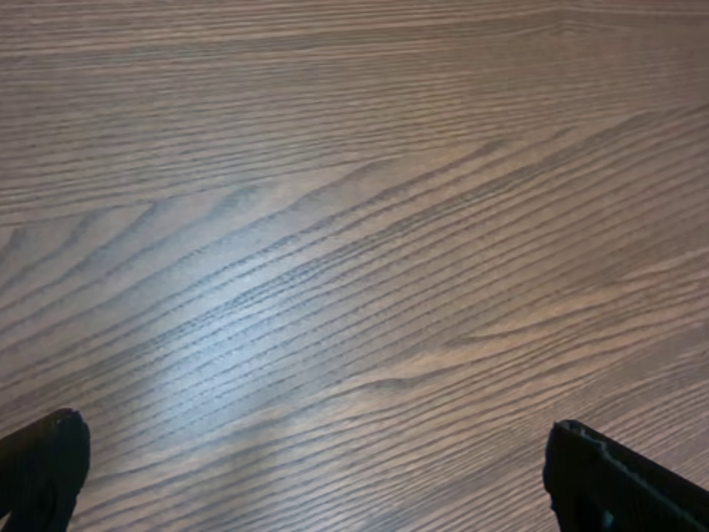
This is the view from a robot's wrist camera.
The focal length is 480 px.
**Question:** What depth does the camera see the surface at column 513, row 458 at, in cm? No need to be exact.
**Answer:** 29 cm, roughly.

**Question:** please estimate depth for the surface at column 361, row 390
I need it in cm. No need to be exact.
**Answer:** Somewhere near 26 cm.

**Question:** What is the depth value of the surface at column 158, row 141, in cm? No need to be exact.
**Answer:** Roughly 25 cm from the viewpoint.

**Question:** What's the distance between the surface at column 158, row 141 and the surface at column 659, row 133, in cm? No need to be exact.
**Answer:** I get 40 cm.

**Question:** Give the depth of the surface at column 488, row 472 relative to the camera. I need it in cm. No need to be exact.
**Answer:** The camera is 28 cm from the surface at column 488, row 472.

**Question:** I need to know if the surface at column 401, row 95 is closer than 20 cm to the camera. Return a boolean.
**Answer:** False

